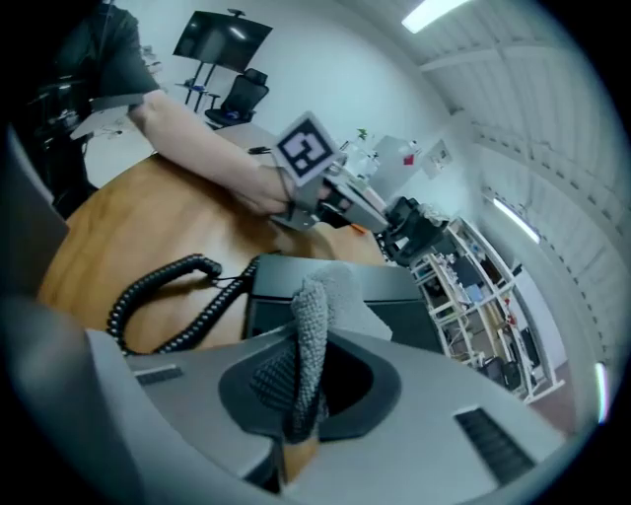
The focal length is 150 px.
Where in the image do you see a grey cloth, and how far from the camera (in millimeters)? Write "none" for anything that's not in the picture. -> (313, 317), 87 millimeters
